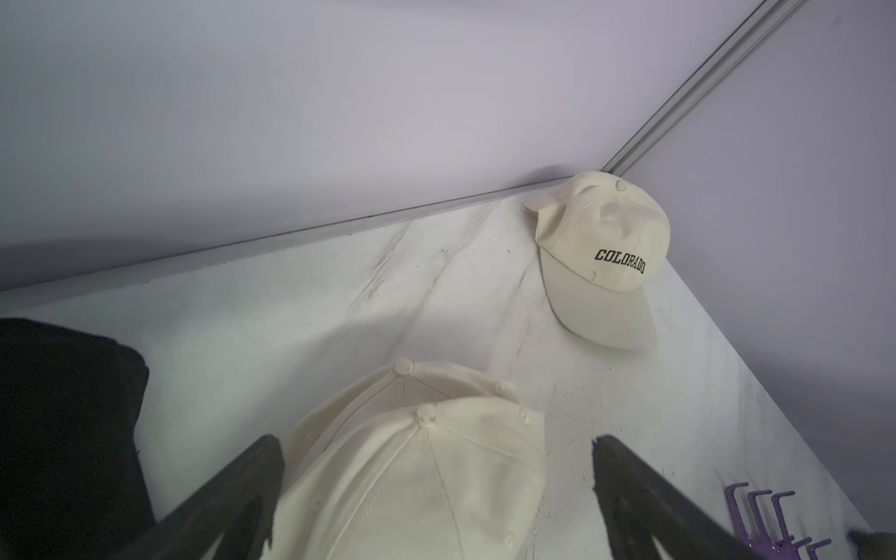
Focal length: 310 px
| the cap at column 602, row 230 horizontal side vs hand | right |
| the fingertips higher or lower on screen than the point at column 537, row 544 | higher |
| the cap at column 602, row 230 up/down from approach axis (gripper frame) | down 0.04 meters |
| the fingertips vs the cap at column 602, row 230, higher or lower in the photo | lower |
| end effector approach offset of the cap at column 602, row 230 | 0.31 meters |
